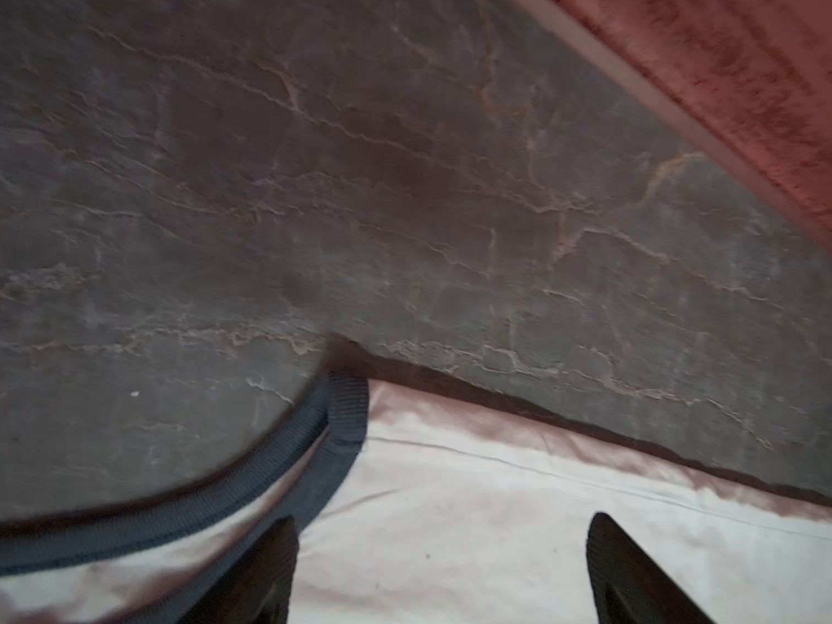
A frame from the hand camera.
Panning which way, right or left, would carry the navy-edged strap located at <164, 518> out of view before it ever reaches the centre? Right.
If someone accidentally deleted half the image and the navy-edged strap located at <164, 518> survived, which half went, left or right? Right.
